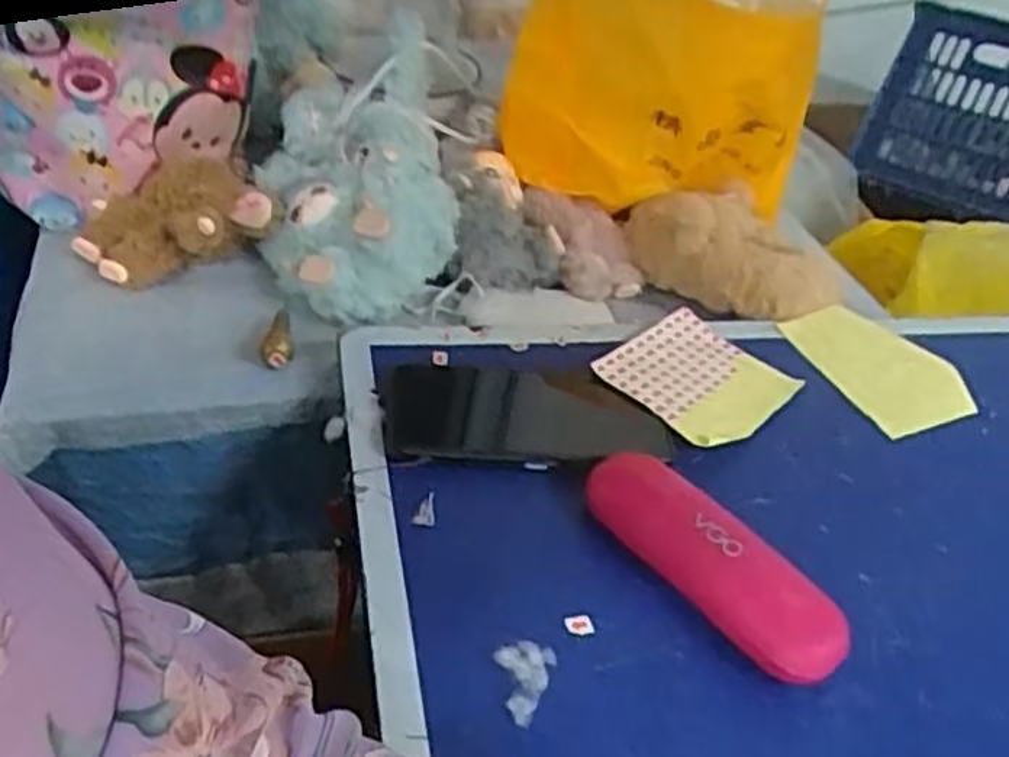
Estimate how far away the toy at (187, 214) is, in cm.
65.2
